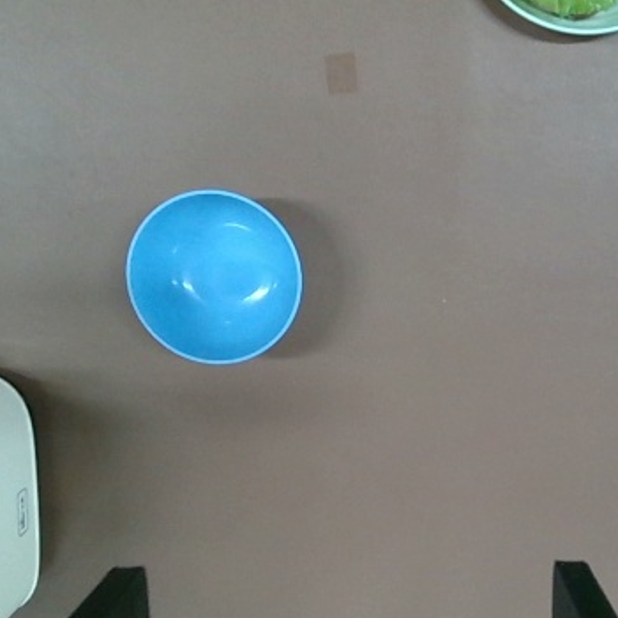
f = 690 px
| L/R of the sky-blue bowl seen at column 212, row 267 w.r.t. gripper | Left |
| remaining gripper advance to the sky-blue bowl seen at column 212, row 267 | 409 millimeters |
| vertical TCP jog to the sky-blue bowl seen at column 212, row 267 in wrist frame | Up by 69 millimeters |
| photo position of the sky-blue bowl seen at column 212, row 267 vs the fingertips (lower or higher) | Higher |
